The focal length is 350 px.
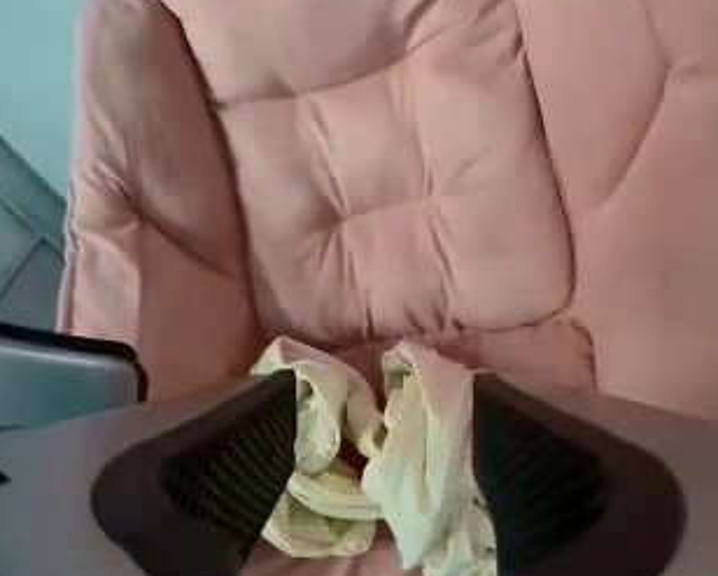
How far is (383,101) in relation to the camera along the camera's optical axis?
31.3 cm

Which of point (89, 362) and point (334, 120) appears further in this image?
point (334, 120)

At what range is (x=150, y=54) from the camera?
0.31 metres

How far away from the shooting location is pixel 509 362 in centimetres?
32.9

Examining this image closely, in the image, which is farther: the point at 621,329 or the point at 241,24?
the point at 241,24

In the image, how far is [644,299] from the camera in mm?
207

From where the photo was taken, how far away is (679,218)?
0.549 feet

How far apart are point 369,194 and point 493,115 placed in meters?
0.15

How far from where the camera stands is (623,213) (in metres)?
0.21

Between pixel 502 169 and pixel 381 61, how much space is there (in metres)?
0.16

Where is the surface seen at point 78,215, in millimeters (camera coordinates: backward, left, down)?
(-324, 308, -63)

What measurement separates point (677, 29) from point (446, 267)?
0.905 ft

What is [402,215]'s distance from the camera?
36.5 cm

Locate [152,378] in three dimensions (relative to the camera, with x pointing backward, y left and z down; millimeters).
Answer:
(-320, 195, 94)

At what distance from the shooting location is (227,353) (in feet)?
1.28

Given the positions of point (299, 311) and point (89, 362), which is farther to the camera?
point (299, 311)

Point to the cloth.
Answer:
[420, 460]

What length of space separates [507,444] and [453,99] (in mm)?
288
